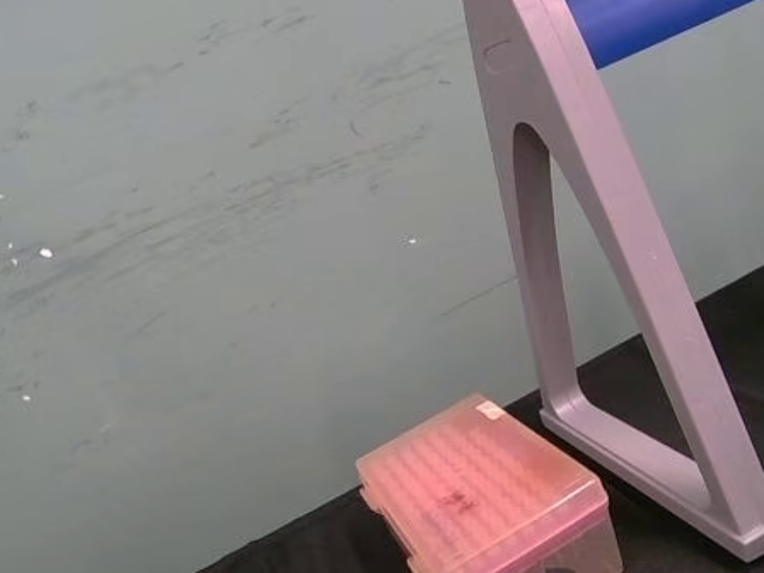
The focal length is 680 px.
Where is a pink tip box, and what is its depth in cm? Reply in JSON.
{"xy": [488, 505], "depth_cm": 29.0}
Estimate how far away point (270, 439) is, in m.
0.73
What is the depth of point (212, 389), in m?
0.70
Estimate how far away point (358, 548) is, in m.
0.40
